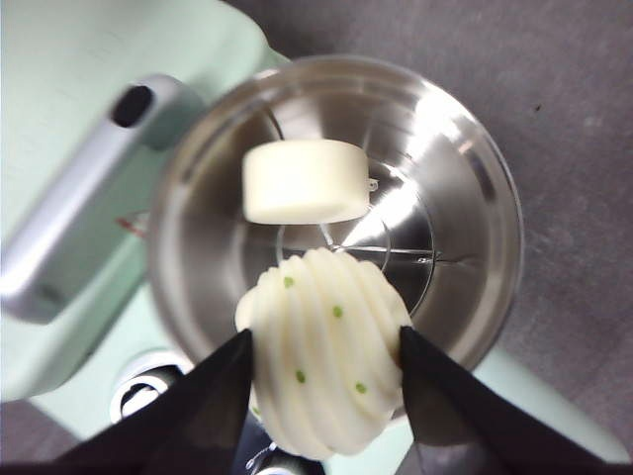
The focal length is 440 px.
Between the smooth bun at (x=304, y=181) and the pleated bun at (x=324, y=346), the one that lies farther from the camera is the smooth bun.
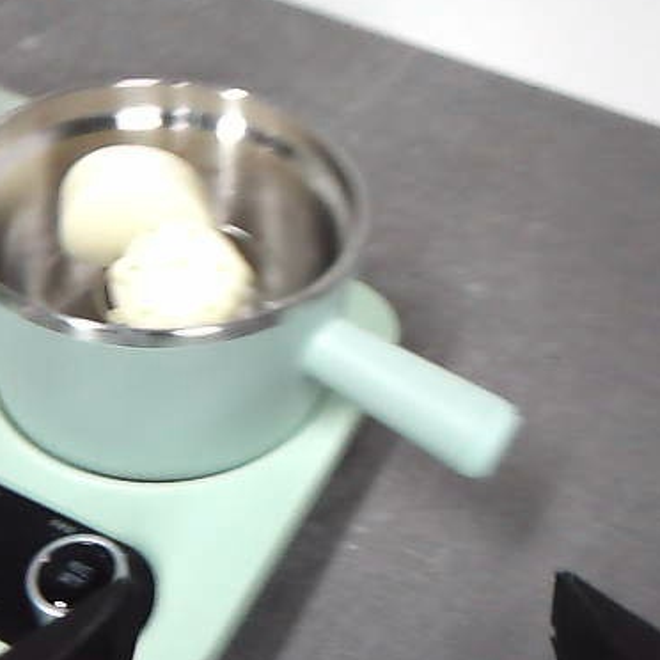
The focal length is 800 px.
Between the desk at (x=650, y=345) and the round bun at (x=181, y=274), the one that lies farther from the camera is the desk.
